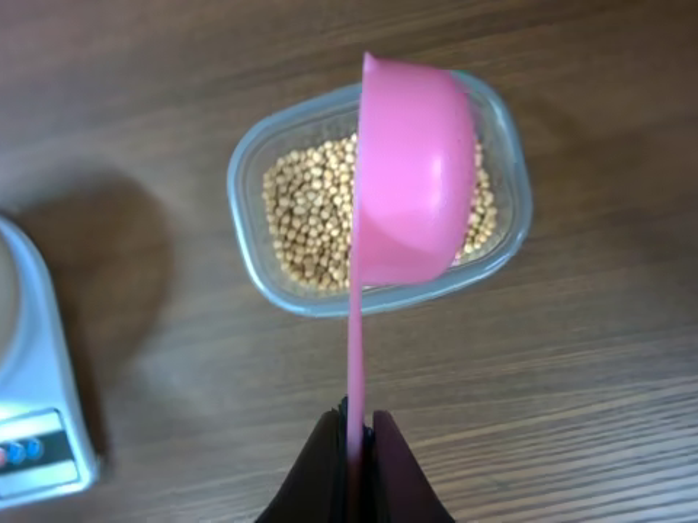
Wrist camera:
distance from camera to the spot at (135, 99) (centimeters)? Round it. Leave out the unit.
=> 35
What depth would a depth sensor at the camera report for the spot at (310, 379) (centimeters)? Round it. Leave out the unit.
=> 33
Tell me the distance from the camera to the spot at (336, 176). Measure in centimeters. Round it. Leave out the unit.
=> 28
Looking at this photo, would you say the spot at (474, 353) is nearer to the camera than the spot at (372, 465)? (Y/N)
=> N
